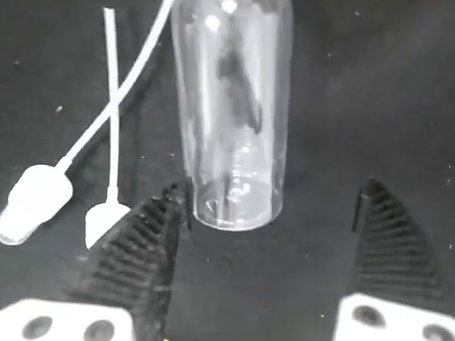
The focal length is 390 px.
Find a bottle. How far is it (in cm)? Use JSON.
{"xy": [232, 8], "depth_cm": 11.2}
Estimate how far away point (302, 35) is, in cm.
15.6
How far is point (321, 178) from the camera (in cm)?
18.2
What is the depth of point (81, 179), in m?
0.19
